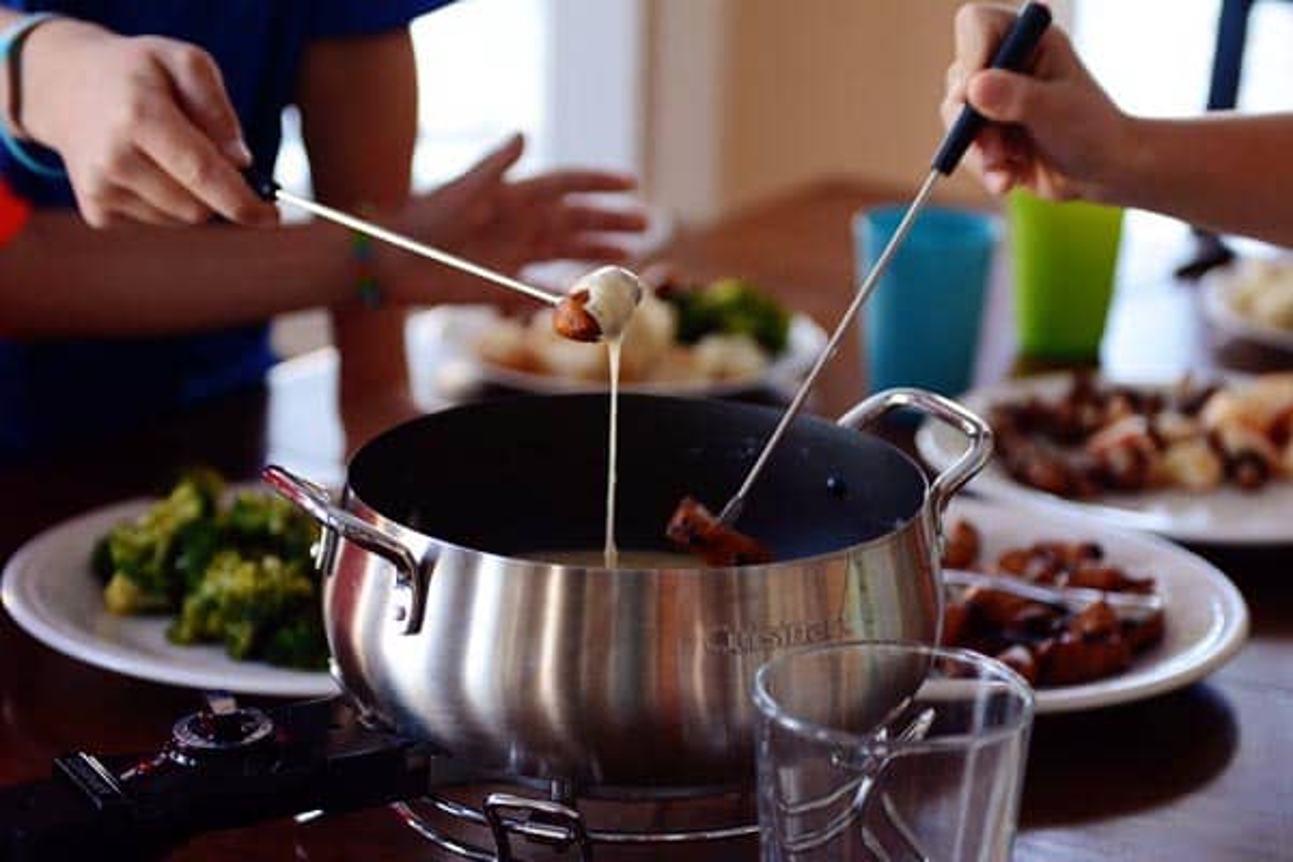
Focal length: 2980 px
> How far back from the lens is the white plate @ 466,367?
174.1 centimetres
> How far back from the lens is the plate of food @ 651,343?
172.9 centimetres
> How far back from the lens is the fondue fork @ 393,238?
117.2 centimetres
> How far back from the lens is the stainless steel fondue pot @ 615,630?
104.6 centimetres
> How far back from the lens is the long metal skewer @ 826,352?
118.9 centimetres
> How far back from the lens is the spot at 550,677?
105.3 centimetres
